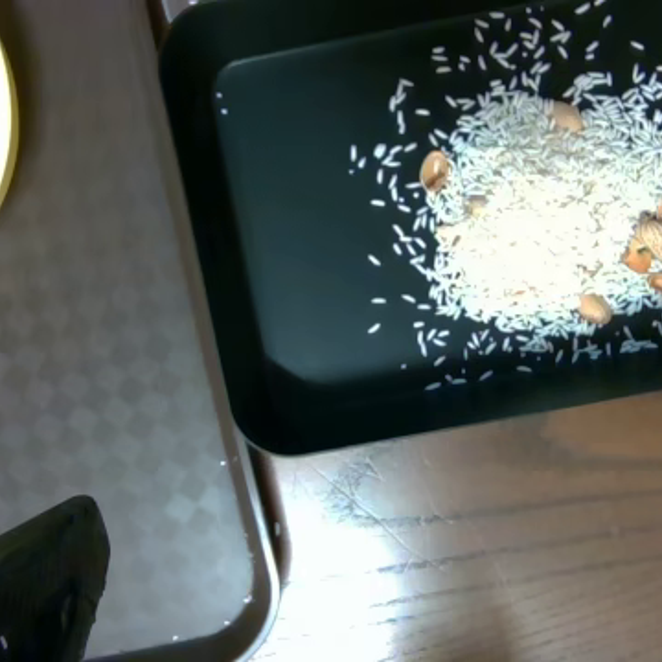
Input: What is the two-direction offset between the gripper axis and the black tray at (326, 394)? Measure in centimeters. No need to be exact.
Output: You'd move 3 centimeters to the left and 8 centimeters down.
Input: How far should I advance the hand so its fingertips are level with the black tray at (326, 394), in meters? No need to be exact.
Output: It's 0.18 meters.
